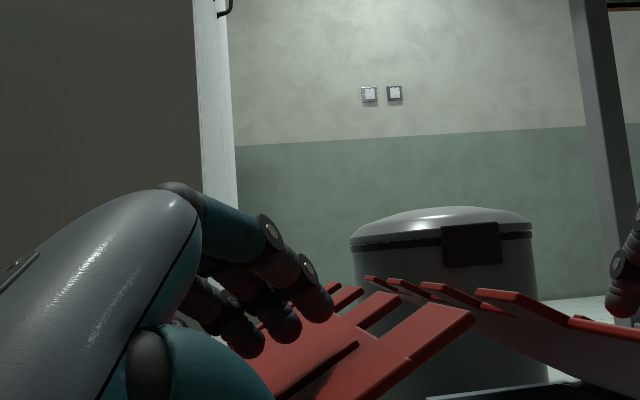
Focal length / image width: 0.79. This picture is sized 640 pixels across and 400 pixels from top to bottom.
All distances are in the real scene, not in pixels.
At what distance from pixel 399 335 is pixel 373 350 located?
11mm

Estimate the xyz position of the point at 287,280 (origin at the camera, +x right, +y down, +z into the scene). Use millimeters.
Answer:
(-12, 30, 188)

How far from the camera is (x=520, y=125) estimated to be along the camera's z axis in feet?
9.324

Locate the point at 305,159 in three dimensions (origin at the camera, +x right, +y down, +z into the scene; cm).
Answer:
(-7.7, -21.6, 270.0)

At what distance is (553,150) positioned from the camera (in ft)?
9.313

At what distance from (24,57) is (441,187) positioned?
2.261 m

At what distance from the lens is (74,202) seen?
2.551 ft

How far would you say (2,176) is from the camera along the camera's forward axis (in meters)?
0.772

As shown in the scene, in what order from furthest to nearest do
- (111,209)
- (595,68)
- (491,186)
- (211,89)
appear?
(491,186)
(211,89)
(595,68)
(111,209)

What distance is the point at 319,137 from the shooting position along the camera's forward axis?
8.941ft

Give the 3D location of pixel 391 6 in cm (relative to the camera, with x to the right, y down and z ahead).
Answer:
(40.3, -109.0, 285.4)

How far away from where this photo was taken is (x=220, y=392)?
0.096 metres

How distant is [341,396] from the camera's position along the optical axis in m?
0.156

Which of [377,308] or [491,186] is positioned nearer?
[377,308]

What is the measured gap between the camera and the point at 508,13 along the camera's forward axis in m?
2.917

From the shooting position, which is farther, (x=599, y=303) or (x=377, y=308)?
(x=599, y=303)

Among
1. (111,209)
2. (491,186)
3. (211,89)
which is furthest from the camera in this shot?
(491,186)

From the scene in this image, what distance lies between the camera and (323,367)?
0.191 metres

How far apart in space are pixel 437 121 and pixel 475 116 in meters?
0.221

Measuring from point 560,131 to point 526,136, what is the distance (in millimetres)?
205

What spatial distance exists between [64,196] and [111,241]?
0.757m

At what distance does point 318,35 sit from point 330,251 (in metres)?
1.187

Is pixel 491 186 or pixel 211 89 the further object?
pixel 491 186
